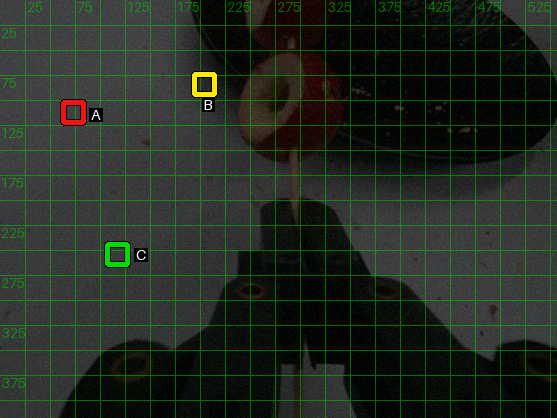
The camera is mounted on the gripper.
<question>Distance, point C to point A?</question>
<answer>Just about 7.6 cm.</answer>
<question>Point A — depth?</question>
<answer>The camera is 16.3 cm from point A.</answer>
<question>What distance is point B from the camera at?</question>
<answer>The depth is 19.2 cm.</answer>
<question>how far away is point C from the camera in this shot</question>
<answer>13.0 cm from the camera.</answer>
